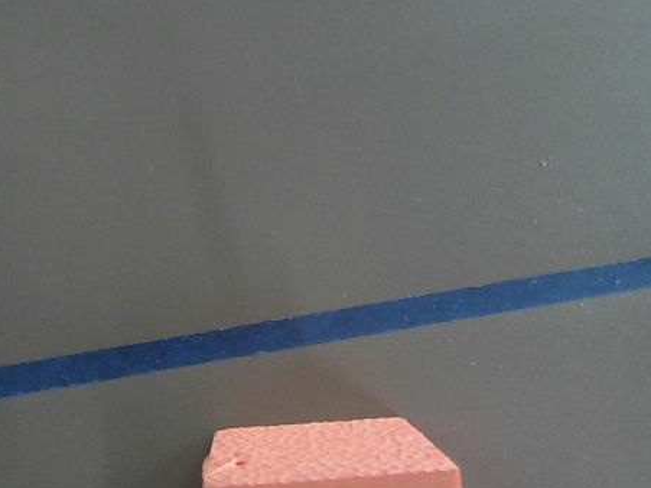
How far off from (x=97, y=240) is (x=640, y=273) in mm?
174

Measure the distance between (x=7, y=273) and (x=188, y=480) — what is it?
0.283ft

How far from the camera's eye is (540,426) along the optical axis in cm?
21.8

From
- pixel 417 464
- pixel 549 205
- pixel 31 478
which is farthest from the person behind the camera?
pixel 549 205

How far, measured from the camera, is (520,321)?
22.0 centimetres

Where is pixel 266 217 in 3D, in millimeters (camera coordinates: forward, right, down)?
(214, -19, -9)

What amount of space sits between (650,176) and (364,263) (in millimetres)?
97

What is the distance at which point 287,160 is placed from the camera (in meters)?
0.216

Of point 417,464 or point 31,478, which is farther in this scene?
point 31,478

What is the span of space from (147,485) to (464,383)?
0.104m

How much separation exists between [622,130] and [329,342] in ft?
0.387

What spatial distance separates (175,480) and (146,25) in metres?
0.146

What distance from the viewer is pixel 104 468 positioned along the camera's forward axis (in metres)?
0.204

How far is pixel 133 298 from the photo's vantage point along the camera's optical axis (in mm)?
209

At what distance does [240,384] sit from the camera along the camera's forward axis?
0.689 feet

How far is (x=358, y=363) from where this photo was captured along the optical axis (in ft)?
0.702

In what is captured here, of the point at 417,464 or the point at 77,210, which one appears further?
the point at 77,210

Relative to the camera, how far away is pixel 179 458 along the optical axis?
207 millimetres

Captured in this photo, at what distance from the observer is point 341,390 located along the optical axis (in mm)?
213

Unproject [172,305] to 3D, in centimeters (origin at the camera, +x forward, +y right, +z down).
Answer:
(21.0, -4.8, 1.9)

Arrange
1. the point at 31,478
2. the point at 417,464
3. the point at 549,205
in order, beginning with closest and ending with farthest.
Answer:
the point at 417,464, the point at 31,478, the point at 549,205

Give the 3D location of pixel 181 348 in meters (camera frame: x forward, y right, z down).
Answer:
(0.209, -0.045, 0.033)
